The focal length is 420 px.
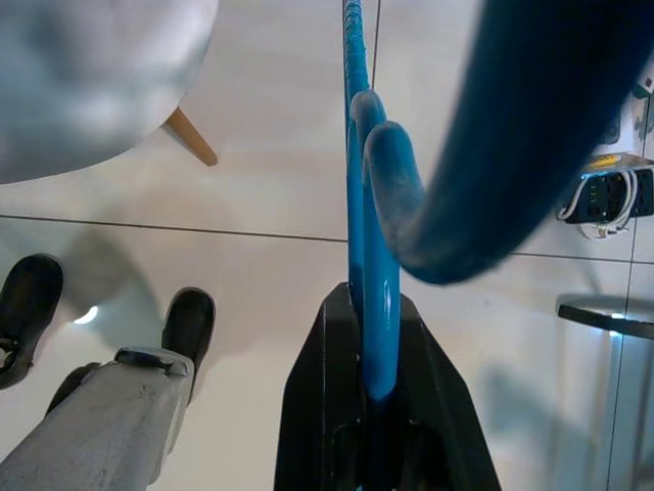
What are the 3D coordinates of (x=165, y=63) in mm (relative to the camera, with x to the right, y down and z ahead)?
(-104, -114, 264)

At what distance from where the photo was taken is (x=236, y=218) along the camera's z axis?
0.647 m

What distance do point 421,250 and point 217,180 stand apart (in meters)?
0.622

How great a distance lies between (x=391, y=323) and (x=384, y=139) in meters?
0.030

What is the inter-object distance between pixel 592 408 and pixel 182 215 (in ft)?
2.855

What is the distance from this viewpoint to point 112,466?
0.212 metres

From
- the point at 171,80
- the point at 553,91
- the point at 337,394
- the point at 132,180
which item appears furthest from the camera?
the point at 132,180

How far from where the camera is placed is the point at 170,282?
2.067 feet

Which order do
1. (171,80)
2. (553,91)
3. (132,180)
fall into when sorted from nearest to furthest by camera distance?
(553,91), (171,80), (132,180)

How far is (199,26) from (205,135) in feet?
1.234

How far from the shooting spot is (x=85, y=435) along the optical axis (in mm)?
223

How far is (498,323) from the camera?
76.6cm

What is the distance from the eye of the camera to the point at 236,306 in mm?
651

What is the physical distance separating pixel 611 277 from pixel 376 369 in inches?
37.11

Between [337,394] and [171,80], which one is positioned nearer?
[337,394]

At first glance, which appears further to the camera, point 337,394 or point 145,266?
point 145,266

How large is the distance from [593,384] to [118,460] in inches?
35.58

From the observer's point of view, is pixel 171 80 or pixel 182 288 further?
pixel 182 288

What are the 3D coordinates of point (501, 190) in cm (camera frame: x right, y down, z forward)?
(1.9, -0.5, 4.5)

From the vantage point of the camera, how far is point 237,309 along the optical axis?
0.651 m

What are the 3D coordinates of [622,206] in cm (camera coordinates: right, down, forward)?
(54.4, -6.2, 74.8)

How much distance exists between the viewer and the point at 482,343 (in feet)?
2.498

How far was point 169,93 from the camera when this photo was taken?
0.921 ft
